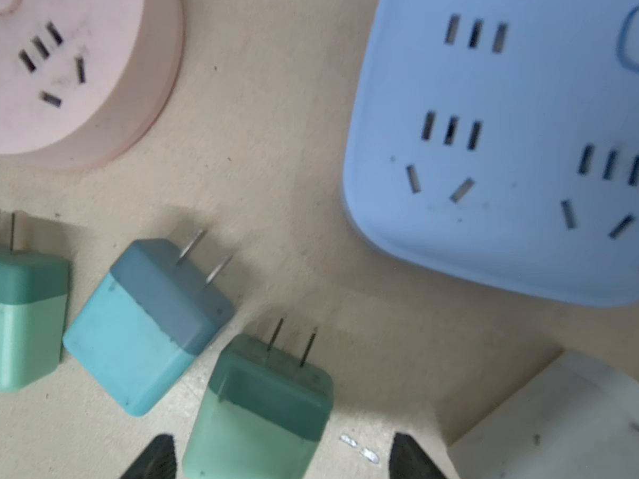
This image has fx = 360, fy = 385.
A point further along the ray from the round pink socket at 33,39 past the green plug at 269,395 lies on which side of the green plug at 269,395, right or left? right
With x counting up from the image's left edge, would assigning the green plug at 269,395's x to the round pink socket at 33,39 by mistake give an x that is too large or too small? too large
